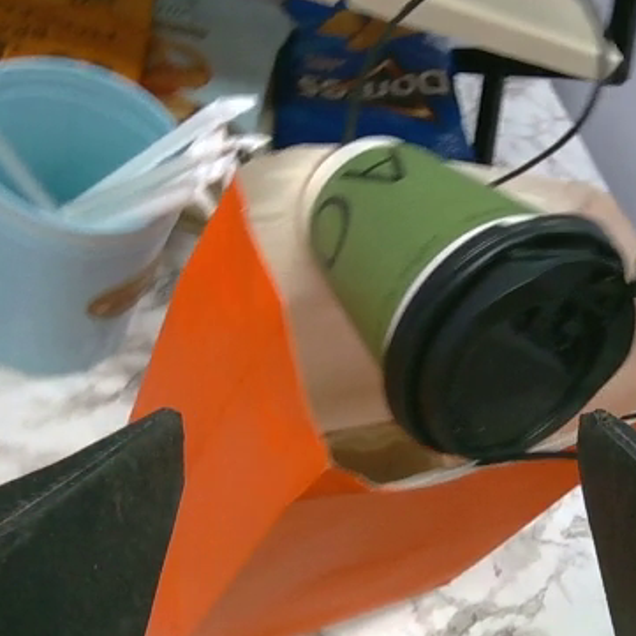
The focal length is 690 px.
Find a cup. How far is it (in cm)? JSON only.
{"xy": [488, 305], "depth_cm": 18.9}
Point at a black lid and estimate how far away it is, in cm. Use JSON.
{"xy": [520, 325], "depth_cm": 19.9}
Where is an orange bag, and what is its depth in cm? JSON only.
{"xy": [289, 545], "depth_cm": 24.1}
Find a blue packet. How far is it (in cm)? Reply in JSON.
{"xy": [414, 108], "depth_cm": 59.5}
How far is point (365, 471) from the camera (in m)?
0.456
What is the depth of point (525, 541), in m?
0.557
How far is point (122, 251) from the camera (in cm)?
33.8
